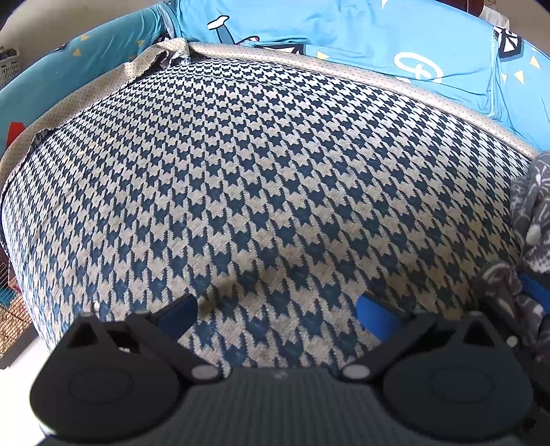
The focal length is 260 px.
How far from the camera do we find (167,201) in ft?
0.67

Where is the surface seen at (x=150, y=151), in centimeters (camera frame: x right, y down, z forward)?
(-14.7, -9.6, 25.0)

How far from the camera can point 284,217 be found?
192mm

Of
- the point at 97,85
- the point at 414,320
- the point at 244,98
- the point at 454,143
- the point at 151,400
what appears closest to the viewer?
the point at 151,400

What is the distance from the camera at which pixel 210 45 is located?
0.40 meters

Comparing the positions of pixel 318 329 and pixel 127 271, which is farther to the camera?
pixel 127 271

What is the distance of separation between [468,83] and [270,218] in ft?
1.18

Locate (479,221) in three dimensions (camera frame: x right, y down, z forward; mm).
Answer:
(177, -14, 177)

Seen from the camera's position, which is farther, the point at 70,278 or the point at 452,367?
the point at 70,278

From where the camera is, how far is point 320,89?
0.996ft

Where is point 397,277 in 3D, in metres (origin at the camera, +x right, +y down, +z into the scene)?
(0.080, 0.028, 0.160)

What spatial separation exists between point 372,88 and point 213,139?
23.4 centimetres

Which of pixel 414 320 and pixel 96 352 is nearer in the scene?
pixel 96 352

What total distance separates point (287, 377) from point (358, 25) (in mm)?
450

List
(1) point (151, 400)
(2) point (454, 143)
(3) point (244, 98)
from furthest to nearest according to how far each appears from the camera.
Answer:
(3) point (244, 98)
(2) point (454, 143)
(1) point (151, 400)

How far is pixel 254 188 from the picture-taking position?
20.9 cm

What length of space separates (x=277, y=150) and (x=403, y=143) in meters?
0.13

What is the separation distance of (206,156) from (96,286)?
159mm

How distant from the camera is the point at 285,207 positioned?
0.20 m

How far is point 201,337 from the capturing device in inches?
5.56

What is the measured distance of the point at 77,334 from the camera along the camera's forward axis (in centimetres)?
6.1

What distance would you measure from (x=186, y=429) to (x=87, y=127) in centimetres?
44.5

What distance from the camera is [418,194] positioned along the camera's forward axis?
0.20 metres
